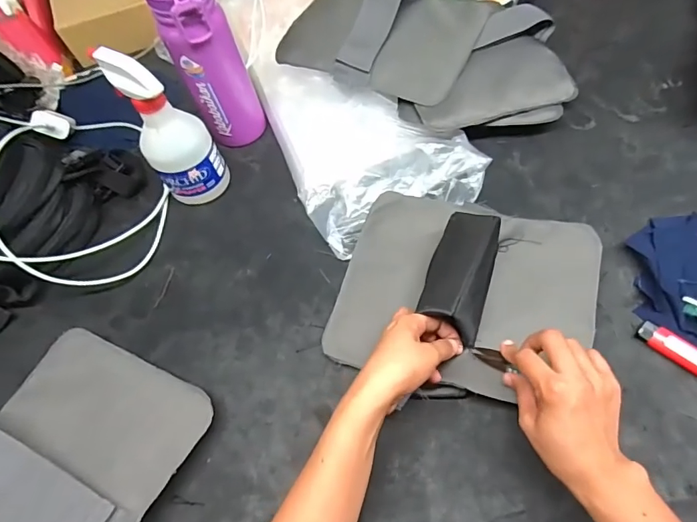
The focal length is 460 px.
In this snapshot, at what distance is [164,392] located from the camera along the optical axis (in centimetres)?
47.4

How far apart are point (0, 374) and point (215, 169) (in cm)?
32.8

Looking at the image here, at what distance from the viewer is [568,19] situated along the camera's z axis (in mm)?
699

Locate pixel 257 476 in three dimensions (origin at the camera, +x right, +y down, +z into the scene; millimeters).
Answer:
(-85, 205, 439)

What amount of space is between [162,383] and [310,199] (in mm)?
266

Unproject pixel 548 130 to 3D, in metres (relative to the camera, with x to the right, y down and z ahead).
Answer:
(0.273, -0.178, 0.600)

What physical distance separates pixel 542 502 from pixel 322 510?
20.3 cm

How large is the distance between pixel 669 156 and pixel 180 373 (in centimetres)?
64.1

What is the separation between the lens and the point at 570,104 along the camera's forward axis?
62.0 cm

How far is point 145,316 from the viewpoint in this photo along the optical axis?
54.2 cm

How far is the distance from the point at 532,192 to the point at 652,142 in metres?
0.180

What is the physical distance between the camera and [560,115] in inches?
22.62

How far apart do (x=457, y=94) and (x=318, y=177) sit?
216mm

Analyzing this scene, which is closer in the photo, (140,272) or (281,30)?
(140,272)

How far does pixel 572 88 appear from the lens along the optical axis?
596mm

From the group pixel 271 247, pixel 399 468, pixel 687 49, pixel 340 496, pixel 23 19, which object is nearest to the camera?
pixel 340 496

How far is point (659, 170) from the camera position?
54.1 centimetres

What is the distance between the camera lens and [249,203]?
615 mm

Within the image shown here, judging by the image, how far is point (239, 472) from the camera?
0.444 m

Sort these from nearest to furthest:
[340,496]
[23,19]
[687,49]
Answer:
[340,496], [687,49], [23,19]

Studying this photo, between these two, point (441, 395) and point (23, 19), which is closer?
point (441, 395)

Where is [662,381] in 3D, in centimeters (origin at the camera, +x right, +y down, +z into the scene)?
(30.8, 11.8, 41.7)

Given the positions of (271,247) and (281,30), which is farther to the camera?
(281,30)
